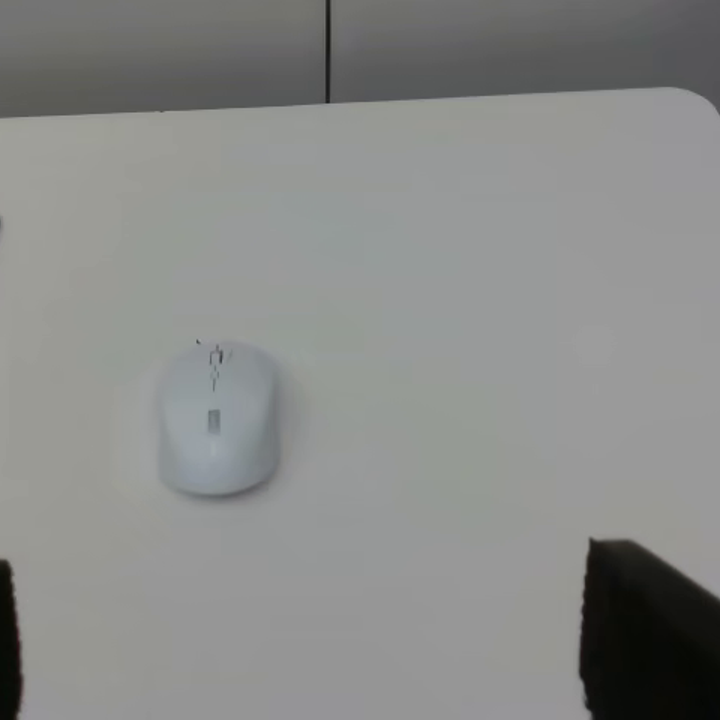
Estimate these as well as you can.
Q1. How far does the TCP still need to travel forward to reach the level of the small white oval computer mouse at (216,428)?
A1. 287 mm.

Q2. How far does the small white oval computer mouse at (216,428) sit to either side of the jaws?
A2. From here, 20 mm to the left.

